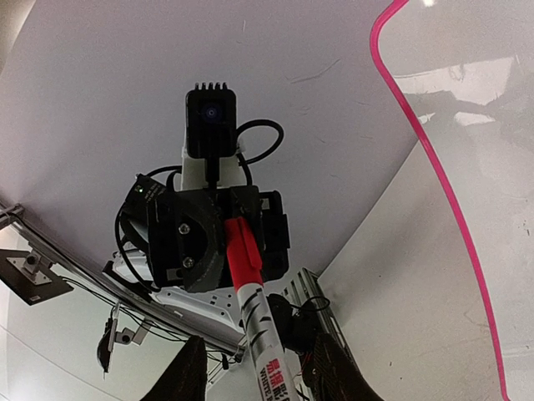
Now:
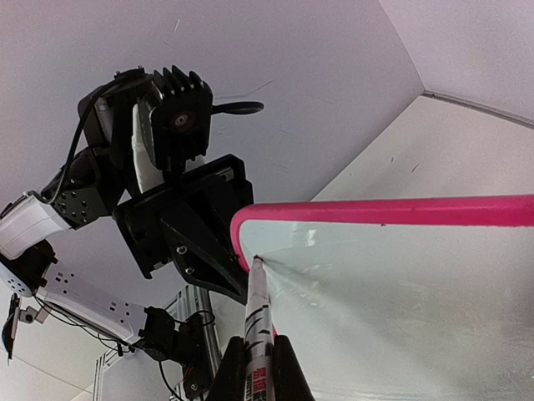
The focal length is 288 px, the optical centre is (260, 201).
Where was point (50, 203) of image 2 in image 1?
moved
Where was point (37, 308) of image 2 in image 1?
[135, 329]
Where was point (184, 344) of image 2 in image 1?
[301, 330]
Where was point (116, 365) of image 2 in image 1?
[220, 381]
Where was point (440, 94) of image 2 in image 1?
hidden
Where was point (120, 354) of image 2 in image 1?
[225, 367]
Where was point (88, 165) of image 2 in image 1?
moved
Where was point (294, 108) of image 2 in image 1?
[366, 81]
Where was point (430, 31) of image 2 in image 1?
out of view
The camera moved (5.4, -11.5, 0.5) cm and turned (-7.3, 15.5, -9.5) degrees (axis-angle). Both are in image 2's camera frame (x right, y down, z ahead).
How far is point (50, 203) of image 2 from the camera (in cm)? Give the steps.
Match in image 1: it moved, so can't triangulate
Depth ≈ 24.5 cm
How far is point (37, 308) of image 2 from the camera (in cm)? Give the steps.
Match in image 1: (135, 329)
Lens distortion: too large to triangulate
Depth ≈ 64.9 cm
